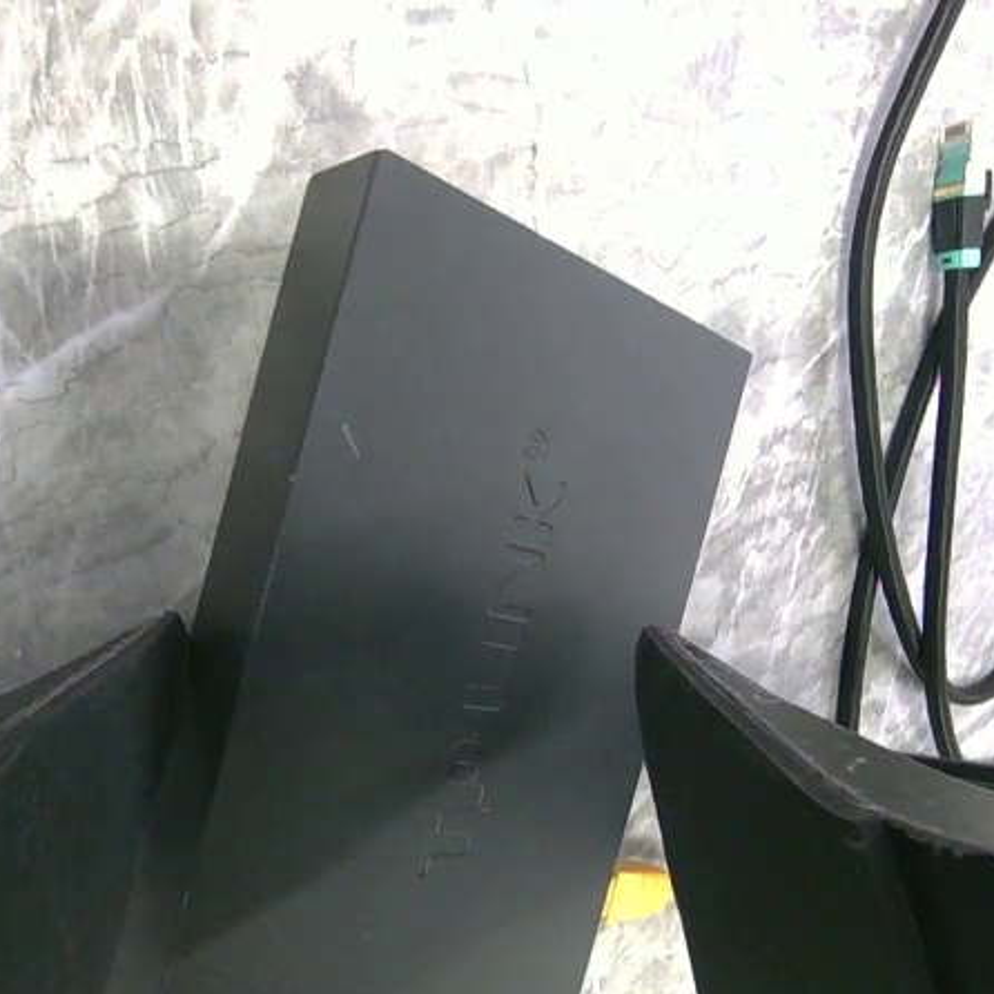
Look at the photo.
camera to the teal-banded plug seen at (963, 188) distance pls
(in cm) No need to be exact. 26cm
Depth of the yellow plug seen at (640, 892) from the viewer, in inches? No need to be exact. 8in
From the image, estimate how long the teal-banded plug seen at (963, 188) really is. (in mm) 43mm
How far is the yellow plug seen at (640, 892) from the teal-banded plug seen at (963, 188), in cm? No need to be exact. 22cm
